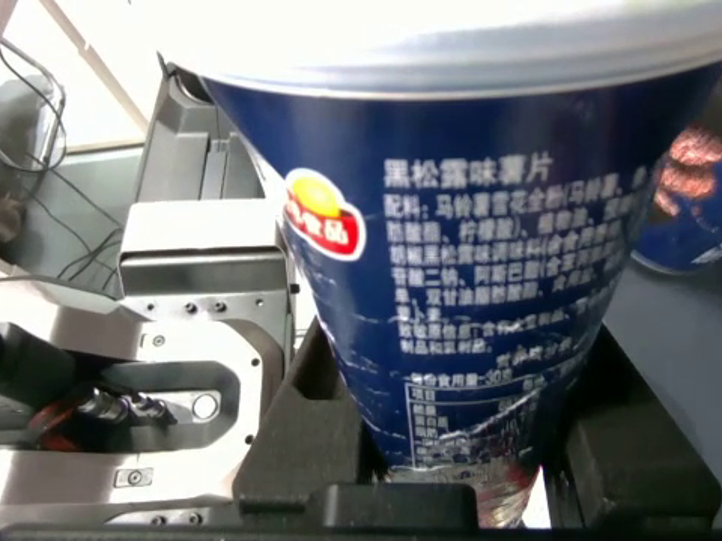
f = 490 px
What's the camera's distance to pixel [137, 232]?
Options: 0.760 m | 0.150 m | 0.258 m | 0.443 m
0.443 m
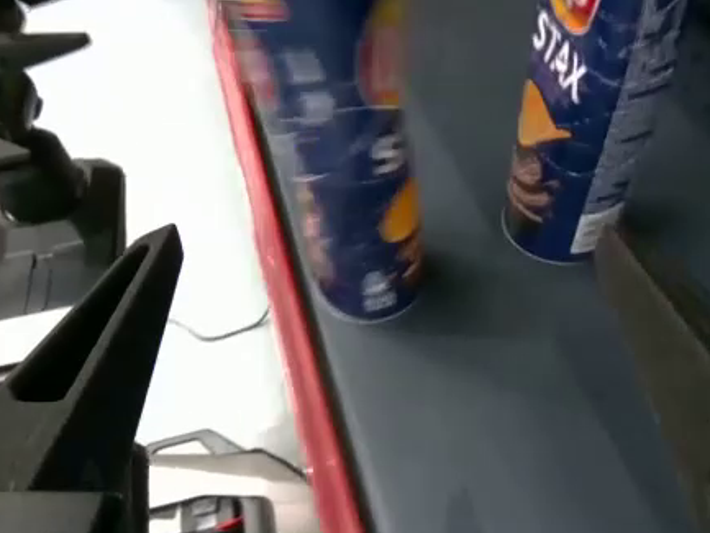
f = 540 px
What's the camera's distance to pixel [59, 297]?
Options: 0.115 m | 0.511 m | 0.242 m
0.511 m
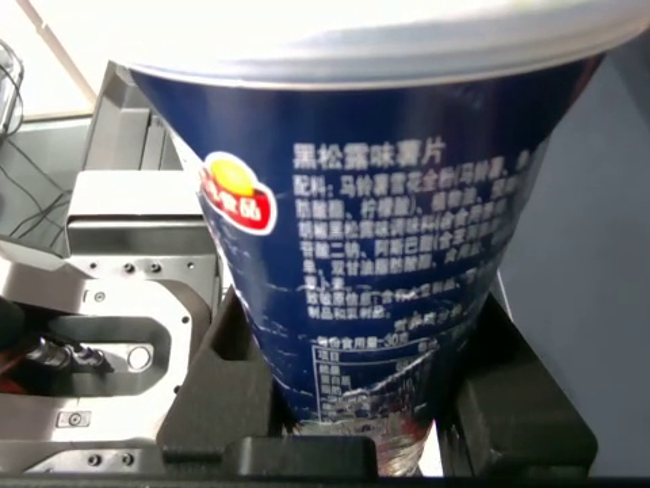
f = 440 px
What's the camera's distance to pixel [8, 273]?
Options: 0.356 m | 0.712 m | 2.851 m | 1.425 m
0.356 m
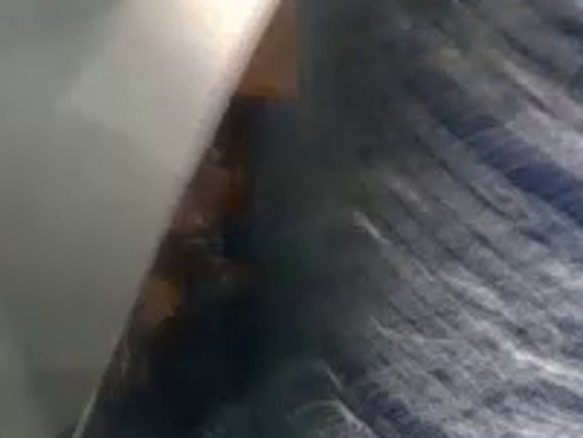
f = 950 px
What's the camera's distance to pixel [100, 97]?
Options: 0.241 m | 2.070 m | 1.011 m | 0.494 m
0.241 m
